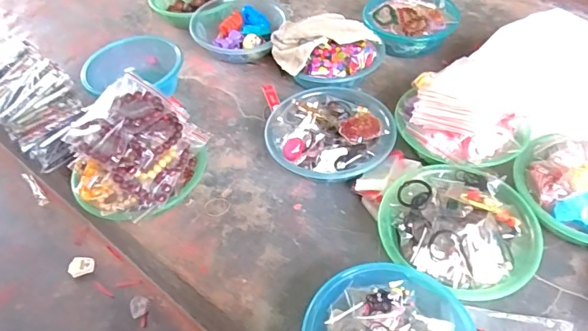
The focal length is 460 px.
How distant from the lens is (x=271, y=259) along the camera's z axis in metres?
0.76

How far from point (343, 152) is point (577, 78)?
55.7 centimetres

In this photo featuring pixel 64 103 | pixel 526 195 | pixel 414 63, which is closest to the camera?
pixel 526 195

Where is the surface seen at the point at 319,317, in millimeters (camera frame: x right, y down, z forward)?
(35, 209, 626)

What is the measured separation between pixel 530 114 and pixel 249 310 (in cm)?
61.8

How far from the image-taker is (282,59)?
979 millimetres

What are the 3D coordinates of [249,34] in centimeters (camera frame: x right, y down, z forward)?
(-11.0, -31.7, 112.1)

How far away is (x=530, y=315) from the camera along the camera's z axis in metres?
0.68

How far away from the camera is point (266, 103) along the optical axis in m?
1.02

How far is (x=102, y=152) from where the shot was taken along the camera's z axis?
726 mm

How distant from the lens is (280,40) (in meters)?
1.02

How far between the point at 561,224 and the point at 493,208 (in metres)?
0.11

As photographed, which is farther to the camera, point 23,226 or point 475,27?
point 475,27

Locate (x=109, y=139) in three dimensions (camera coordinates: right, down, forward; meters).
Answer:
(-0.295, -0.041, 0.727)

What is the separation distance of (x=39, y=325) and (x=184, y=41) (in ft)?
2.46

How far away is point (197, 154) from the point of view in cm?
81.7

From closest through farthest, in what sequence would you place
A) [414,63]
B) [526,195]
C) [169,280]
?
[526,195], [169,280], [414,63]

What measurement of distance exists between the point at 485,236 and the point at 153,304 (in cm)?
64.1

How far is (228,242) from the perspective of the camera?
782 mm

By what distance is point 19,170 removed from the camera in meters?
1.15

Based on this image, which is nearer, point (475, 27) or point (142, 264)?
point (142, 264)

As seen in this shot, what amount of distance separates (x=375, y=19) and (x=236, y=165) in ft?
1.68

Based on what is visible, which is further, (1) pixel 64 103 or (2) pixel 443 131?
(1) pixel 64 103
